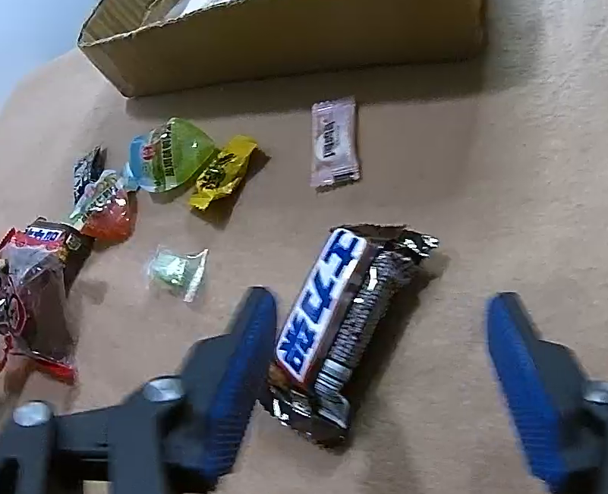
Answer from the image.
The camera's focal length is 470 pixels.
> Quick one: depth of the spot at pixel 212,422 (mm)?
78 millimetres.
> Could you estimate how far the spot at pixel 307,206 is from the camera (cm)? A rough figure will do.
It's roughly 21 centimetres from the lens.
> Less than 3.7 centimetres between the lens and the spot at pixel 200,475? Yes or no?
No.
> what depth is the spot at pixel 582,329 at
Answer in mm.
135 millimetres from the camera.
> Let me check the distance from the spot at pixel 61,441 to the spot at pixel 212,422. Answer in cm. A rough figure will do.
About 3 centimetres, straight-line.
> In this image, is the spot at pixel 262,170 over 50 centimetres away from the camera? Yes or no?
No.
